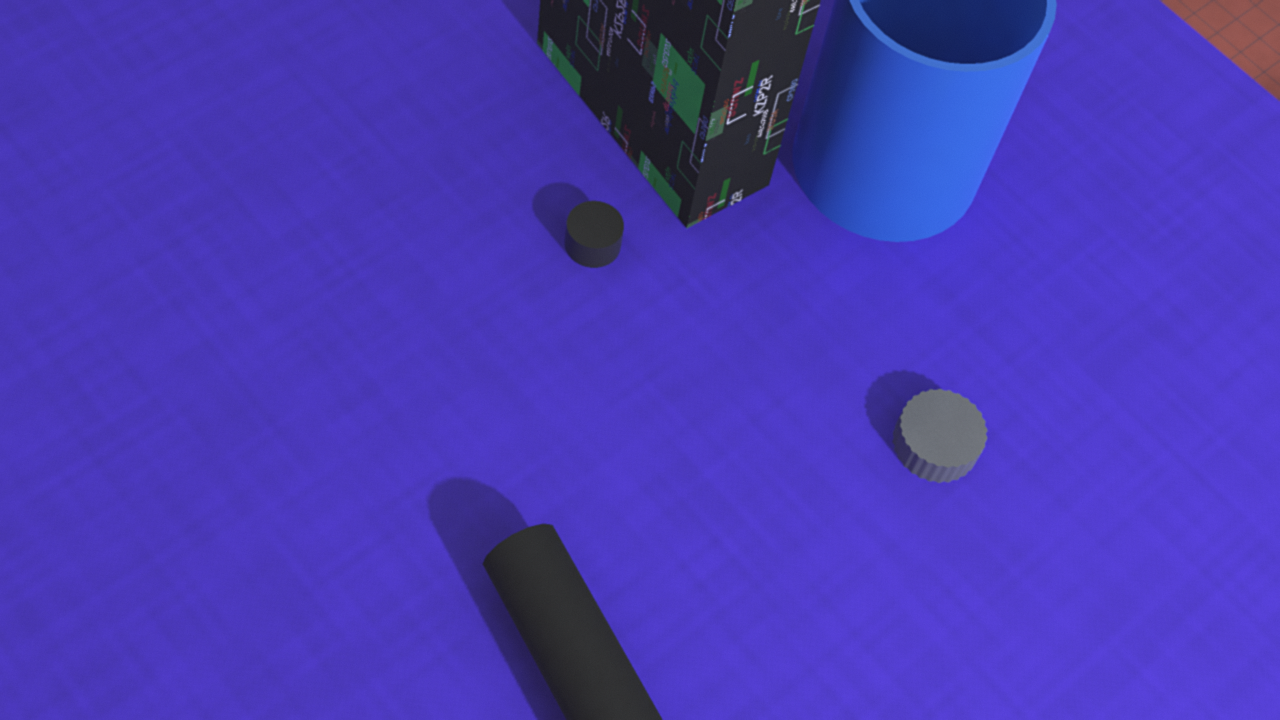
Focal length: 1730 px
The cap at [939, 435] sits 22.3 in from the camera.
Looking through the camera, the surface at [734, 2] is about 20.1 in away.
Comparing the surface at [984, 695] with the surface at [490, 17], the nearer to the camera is the surface at [984, 695].
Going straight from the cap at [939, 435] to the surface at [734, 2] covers 6.2 in.
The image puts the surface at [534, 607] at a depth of 20.0 in.
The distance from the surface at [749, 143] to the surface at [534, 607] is 7.0 in.
